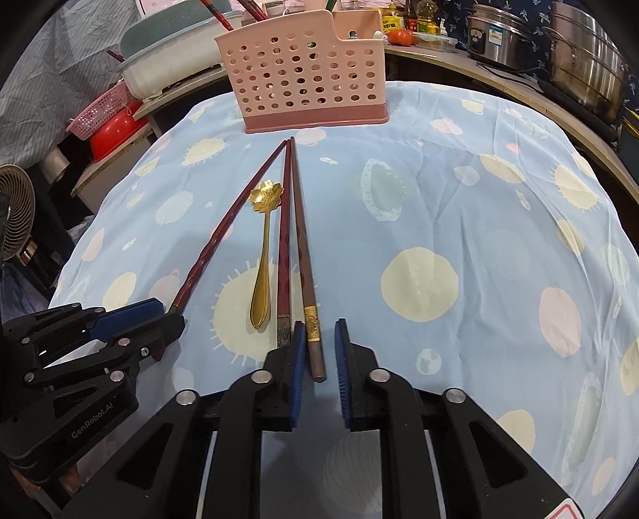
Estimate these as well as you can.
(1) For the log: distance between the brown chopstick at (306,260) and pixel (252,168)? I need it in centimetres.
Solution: 13.1 centimeters.
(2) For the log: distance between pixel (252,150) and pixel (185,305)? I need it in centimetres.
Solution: 18.4 centimeters.
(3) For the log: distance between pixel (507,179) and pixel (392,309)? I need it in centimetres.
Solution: 16.8 centimeters.
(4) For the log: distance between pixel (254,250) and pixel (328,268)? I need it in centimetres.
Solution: 5.4 centimeters.
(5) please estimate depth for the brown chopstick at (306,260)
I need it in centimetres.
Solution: 15.2 centimeters.
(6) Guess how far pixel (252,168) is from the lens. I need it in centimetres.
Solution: 22.3 centimeters.
